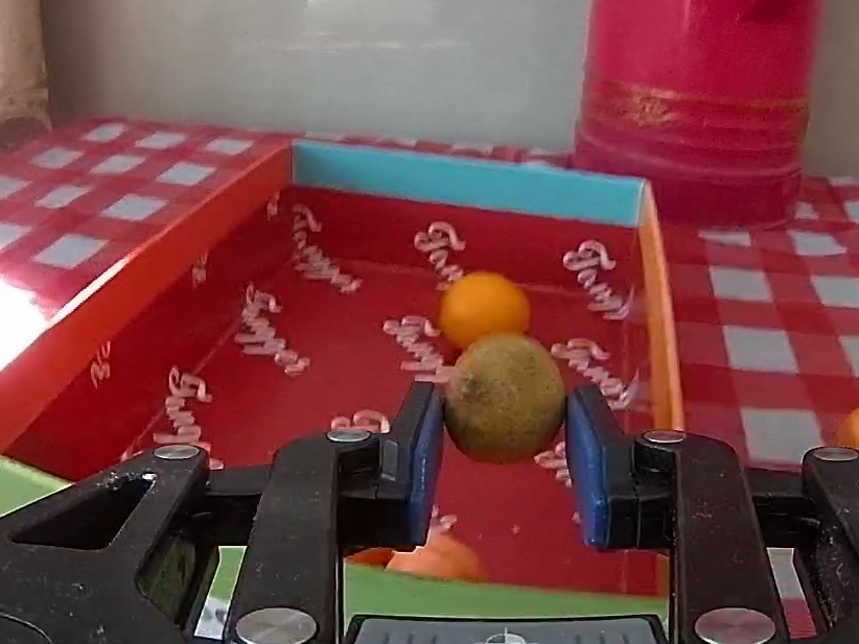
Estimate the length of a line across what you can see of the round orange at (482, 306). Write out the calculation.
True size ~ 3.5 cm
Edges: (436, 320), (525, 295)
Size in pixels = sqrt((525 - 436)**2 + (320 - 295)**2) = 92 px
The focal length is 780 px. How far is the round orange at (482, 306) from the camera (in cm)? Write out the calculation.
Depth = focal length * true size / size in pixels = 780 * 3.5 / 92 = 29.7 cm
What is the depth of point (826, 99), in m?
0.57
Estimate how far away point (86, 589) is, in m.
0.06
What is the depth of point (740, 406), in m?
0.28
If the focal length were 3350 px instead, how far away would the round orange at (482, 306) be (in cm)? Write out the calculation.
Depth = focal length * true size / size in pixels = 3350 * 3.5 / 92 = 127.4 cm
